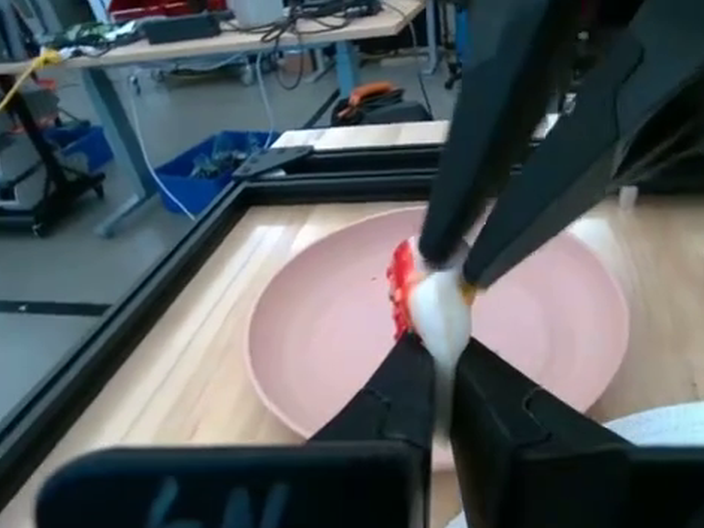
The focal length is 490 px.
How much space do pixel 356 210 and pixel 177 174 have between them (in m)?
2.362

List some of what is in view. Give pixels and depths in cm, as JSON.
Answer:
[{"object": "tiny red donut", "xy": [402, 283], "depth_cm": 10.1}, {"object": "salmon-pink plate", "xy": [316, 349], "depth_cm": 27.2}]

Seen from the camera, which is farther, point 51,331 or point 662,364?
point 51,331

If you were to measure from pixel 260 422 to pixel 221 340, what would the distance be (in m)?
0.072

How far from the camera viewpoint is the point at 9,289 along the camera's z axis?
215.2 cm

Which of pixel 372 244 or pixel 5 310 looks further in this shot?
pixel 5 310

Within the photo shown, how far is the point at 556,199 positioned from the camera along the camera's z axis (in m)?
0.087

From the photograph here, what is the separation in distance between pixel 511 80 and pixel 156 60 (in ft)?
6.361

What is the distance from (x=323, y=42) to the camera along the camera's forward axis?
152.4 centimetres

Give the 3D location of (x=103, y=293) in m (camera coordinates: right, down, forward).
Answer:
(-0.969, 0.119, 1.987)

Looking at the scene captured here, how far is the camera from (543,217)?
0.294 feet

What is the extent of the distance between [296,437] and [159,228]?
7.637 feet

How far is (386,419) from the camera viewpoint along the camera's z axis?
0.214ft

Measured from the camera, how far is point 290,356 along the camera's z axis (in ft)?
0.885

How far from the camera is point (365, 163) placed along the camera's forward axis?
0.443 meters

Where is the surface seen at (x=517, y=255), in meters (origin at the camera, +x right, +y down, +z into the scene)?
(0.033, -0.002, 0.094)

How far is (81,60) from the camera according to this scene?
5.968ft

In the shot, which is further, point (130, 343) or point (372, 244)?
point (372, 244)
